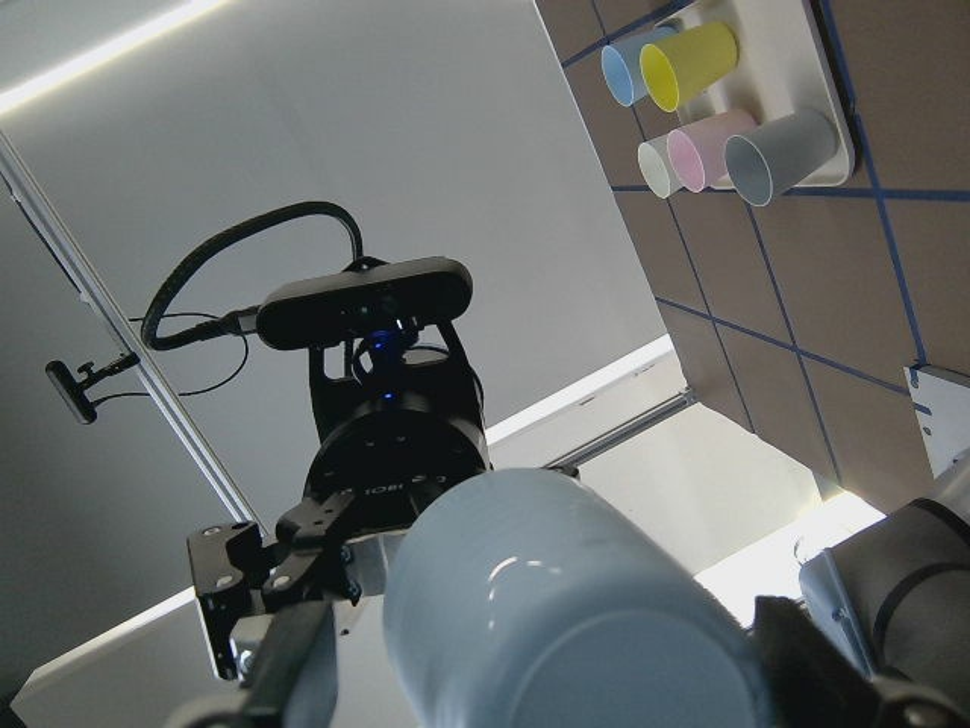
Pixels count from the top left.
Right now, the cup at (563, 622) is 0.033 m from the gripper tips.
